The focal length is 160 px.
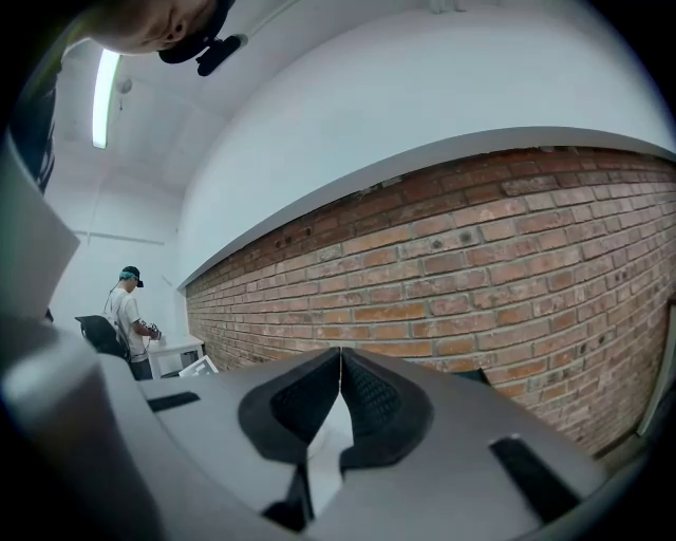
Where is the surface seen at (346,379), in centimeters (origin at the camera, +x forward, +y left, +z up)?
(9.5, -0.5, -7.4)

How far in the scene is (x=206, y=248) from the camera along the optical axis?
0.97 m

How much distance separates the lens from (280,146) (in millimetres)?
598

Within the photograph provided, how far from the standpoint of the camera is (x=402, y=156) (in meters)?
0.36

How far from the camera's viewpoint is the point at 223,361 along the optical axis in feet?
3.56

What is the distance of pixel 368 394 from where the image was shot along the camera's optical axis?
74 mm

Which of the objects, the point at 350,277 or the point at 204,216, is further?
the point at 204,216

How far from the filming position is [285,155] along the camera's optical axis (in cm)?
56.8

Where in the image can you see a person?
(127,317)

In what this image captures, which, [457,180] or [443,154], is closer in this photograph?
[443,154]

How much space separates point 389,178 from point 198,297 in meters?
2.12

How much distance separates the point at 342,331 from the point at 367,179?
0.51m

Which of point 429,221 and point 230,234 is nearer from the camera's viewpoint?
point 429,221

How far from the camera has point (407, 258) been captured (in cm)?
46.1

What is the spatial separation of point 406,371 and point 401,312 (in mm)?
422

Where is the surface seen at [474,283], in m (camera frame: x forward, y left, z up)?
(0.362, -0.372, -0.038)

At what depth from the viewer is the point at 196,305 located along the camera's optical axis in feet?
4.87

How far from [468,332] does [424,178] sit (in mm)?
486
